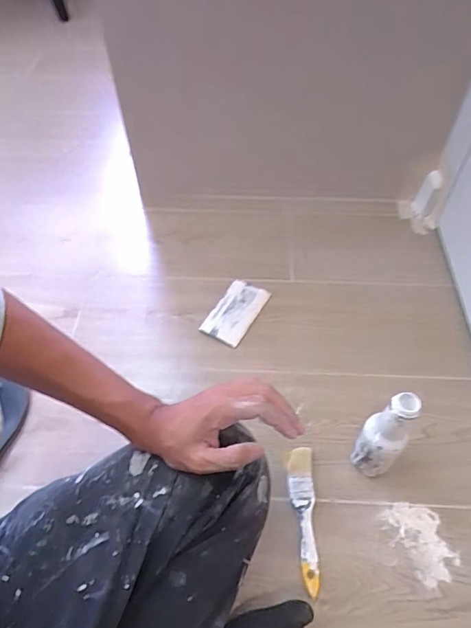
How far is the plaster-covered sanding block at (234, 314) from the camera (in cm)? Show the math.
Opposite edges: (253, 285), (216, 340)
Actual size across the line of sight: about 11.6 cm
Apparent size = sqrt((253 - 216)^2 + (340 - 285)^2) = 66 px
Focal length: about 440 px
Distance = focal length * actual size / apparent size = 440 * 11.6 / 66 = 77.3 cm
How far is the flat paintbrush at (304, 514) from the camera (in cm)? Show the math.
Opposite edges: (300, 446), (310, 598)
Actual size across the line of sight: about 20.3 cm
Apparent size = sqrt((310 - 300)^2 + (598 - 446)^2) = 152 px
Distance = focal length * actual size / apparent size = 440 * 20.3 / 152 = 58.8 cm
